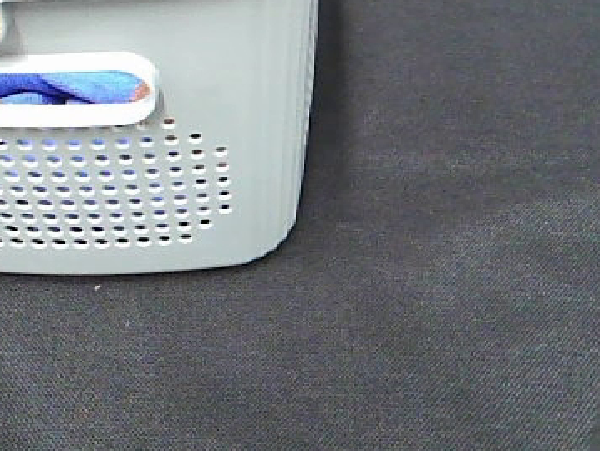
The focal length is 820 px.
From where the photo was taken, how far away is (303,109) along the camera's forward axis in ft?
1.262

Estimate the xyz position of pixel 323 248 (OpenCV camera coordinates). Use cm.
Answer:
(1.3, 1.2, 44.6)

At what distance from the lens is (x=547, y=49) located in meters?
0.548

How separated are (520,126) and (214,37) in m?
0.260

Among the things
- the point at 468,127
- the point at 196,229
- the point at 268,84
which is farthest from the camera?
the point at 468,127

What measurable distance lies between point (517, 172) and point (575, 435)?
0.158 meters

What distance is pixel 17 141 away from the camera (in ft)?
1.108

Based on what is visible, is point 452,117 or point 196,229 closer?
point 196,229

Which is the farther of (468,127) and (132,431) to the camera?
(468,127)

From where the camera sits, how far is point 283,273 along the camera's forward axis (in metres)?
0.436

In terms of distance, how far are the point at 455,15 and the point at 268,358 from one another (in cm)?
29.3

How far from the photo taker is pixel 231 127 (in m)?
0.346

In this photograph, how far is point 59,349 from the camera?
406 millimetres

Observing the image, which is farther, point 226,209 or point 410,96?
point 410,96

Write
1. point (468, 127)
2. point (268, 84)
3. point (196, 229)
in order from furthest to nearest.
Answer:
point (468, 127) > point (196, 229) > point (268, 84)

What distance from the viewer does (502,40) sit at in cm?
55.3

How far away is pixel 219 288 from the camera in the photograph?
1.408 feet

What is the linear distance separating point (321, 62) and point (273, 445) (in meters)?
0.263

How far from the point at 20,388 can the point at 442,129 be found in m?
0.280

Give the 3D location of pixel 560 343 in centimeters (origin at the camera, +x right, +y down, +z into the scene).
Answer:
(12.7, 5.7, 41.2)

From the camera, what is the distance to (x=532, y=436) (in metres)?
0.383

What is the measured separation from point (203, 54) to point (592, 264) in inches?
9.70

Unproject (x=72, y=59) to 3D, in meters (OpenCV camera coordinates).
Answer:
(-0.084, -0.061, 0.300)
